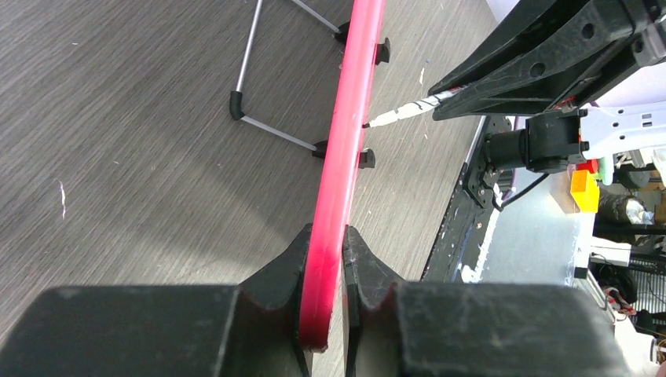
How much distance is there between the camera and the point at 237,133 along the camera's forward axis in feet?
1.032

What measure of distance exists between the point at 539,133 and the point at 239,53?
1.409 feet

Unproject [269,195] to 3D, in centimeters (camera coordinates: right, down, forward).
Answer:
(-6.1, 0.4, 33.1)

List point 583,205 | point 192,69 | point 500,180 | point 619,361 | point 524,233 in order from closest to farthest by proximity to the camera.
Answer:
point 619,361, point 192,69, point 500,180, point 524,233, point 583,205

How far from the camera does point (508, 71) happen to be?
21.2 centimetres

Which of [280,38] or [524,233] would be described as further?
[524,233]

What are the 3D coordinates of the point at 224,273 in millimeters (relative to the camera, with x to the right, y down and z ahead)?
(-95, 73, 298)

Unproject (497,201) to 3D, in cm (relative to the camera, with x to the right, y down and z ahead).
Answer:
(29.1, 1.9, 59.6)

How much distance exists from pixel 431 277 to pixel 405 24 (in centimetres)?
36.0

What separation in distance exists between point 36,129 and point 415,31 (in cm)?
45.9

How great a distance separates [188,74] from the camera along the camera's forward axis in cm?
29.1

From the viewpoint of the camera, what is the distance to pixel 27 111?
0.224 metres

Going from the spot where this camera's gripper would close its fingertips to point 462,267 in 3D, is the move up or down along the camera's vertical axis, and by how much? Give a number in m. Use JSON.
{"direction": "down", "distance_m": 0.101}

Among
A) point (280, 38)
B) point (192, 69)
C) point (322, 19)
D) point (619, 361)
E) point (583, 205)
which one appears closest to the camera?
point (619, 361)

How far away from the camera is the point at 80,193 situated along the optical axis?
239 mm

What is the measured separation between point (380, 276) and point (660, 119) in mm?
504

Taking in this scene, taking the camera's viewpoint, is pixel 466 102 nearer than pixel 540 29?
No

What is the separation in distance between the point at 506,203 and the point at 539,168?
0.120m

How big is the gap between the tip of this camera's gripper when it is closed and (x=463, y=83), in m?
0.167

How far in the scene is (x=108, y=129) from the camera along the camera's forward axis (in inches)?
9.93

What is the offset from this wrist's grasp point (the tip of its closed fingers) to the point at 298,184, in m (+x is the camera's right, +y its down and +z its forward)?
(-0.033, -0.025, 0.204)

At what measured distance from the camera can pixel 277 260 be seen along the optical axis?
10.0 cm

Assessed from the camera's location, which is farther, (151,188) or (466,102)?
(151,188)

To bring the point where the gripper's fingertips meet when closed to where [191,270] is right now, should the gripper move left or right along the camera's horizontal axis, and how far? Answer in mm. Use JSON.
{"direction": "left", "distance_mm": 115}

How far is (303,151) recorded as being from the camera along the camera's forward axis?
0.359 metres

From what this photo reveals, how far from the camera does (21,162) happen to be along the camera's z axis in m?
0.221

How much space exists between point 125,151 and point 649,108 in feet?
1.877
